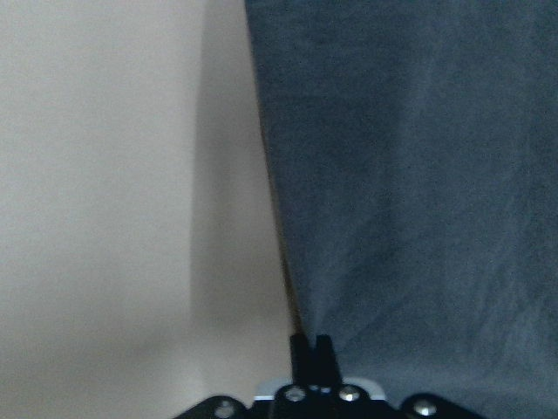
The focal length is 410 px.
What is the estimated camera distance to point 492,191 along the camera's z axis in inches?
8.13

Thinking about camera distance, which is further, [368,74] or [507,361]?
[507,361]

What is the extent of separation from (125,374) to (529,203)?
0.208 metres

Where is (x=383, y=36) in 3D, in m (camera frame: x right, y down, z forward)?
(0.047, -0.079, 0.182)

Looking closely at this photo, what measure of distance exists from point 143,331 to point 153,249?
2.8 cm

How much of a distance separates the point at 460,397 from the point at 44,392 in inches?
6.99

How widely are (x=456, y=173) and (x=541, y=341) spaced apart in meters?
0.103

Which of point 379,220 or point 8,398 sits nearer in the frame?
point 8,398

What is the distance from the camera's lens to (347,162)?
0.175 m

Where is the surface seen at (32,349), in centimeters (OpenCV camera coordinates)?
(-7.8, 4.3, 12.7)

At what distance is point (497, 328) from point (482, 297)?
0.062 feet

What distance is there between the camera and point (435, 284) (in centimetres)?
19.1

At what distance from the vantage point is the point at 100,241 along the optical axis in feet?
0.451

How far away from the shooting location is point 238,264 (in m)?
0.156

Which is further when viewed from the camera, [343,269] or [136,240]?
[343,269]

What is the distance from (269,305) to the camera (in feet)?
0.524

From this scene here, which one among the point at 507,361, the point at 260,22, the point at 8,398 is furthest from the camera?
the point at 507,361

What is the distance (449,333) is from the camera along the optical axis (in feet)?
0.637

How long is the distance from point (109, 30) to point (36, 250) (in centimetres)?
8.0

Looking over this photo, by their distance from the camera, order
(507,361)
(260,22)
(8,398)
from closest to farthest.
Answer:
1. (8,398)
2. (260,22)
3. (507,361)

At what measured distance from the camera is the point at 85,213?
0.446ft

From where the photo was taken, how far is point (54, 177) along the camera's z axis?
133mm

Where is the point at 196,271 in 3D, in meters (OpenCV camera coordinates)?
(-0.030, 0.022, 0.149)
